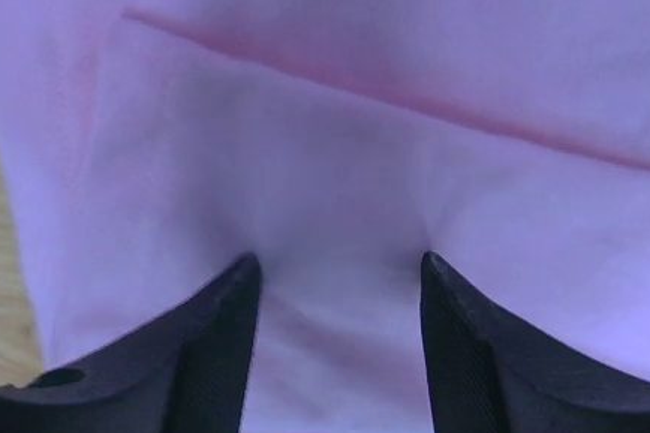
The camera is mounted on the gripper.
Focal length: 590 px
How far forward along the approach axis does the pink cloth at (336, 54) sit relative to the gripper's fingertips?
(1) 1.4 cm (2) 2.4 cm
2
